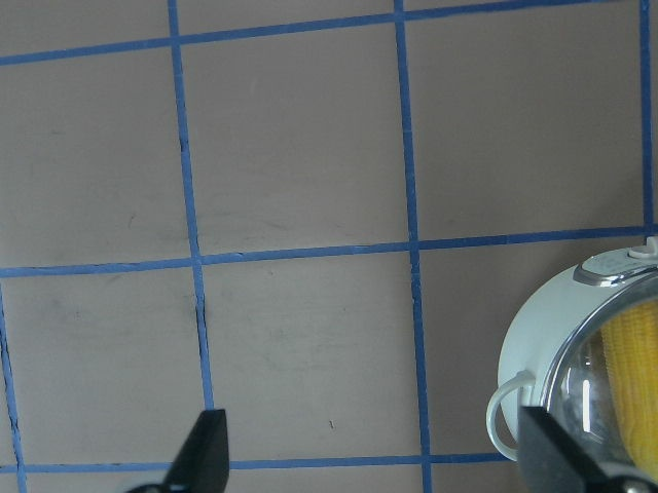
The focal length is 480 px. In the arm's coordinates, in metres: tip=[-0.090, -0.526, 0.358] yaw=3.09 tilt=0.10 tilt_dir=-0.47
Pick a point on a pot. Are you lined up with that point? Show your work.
Pot: at (524, 350)
Going straight down, the gripper lands at: (372, 279)
Error right in the image ≈ 0.136 m
Error up in the image ≈ -0.054 m
Image right, in the arm's axes = (cos(yaw), sin(yaw)) = (cos(3.09), sin(3.09)) = (-0.999, 0.052)
Image up, in the arm's axes = (-sin(yaw), cos(yaw)) = (-0.052, -0.999)
Move = error right × image right + error up × image up = 0.136 × (-0.999, 0.052) + (-0.054) × (-0.052, -0.999) = (-0.133, 0.061) m
New position = tip + move = (-0.090, -0.526) + (-0.133, 0.061) = (-0.223, -0.465) m
Length of the move = √((-0.133)² + 0.061²) = 0.146 m
Lined up (within 0.02 m)? 0.146 ≥ 0.02, so no
